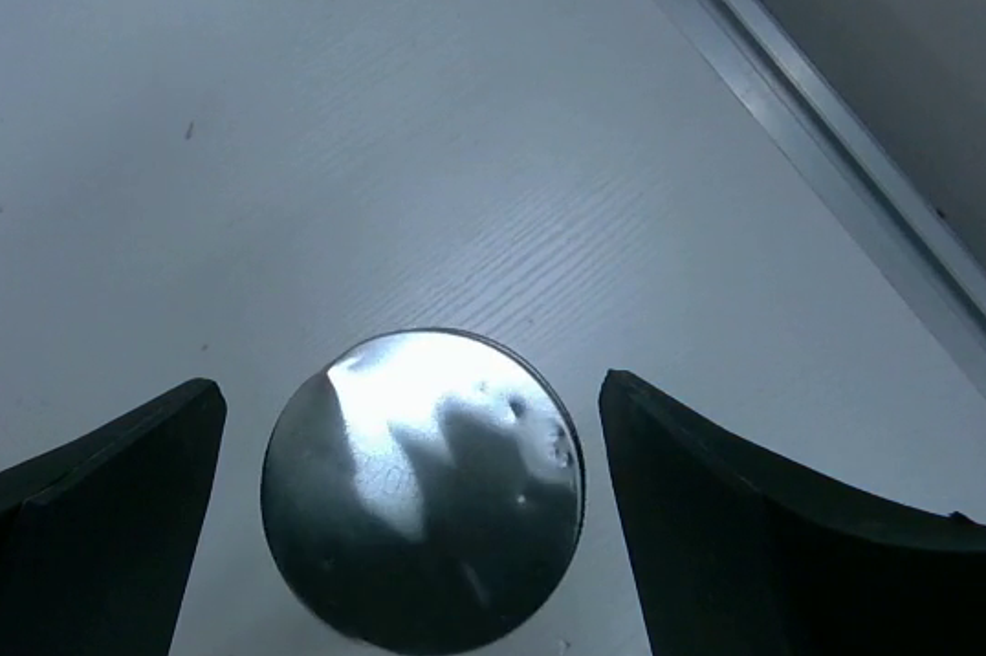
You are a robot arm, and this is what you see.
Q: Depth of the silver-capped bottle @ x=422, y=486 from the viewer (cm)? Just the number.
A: 12.5
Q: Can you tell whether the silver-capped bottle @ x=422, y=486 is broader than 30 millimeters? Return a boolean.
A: True
